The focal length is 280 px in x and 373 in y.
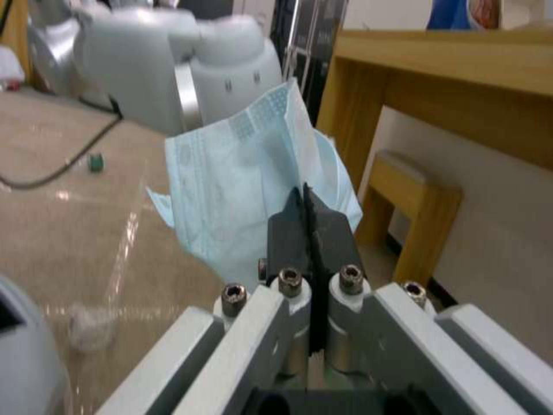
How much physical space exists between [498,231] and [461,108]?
15.72 inches

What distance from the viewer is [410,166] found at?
4.199ft

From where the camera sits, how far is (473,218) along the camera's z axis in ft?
3.90

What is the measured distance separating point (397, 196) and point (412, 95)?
42.7 cm

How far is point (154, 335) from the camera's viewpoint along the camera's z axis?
75.8 centimetres

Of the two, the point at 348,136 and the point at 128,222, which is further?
the point at 348,136

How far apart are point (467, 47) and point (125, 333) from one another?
107.3 cm

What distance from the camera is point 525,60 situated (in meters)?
0.62

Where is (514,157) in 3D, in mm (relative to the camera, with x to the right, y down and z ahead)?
(853, -136, 1004)

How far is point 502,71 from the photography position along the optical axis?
664 mm

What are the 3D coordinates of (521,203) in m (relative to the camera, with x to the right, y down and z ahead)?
(0.899, -0.010, 1.031)

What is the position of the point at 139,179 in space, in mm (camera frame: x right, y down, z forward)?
(-732, -111, 1474)

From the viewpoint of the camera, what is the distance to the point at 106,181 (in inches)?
54.19

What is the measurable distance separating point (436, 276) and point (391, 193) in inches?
14.60

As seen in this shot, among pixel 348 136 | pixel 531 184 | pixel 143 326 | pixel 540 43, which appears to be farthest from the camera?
pixel 348 136

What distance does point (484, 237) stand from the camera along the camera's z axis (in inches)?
44.96

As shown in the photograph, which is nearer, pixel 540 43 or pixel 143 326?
pixel 540 43

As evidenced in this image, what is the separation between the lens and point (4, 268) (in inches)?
31.83

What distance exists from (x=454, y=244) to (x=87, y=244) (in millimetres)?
1495

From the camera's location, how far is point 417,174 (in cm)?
122.7

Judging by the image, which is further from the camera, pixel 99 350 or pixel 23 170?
pixel 23 170

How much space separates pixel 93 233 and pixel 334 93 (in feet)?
4.09

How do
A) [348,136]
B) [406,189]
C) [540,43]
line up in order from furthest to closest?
1. [348,136]
2. [406,189]
3. [540,43]
